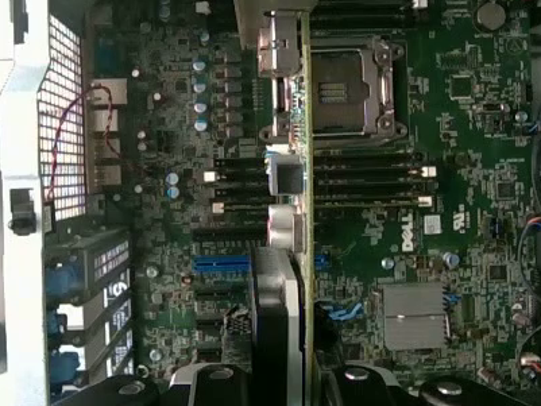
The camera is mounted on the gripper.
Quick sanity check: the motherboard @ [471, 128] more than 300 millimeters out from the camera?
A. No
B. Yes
B
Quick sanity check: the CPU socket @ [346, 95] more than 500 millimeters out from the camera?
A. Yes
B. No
B
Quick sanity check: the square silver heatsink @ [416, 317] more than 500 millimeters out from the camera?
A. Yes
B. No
B
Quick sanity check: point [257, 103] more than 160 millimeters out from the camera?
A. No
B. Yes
B
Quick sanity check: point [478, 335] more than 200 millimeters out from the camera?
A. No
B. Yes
B
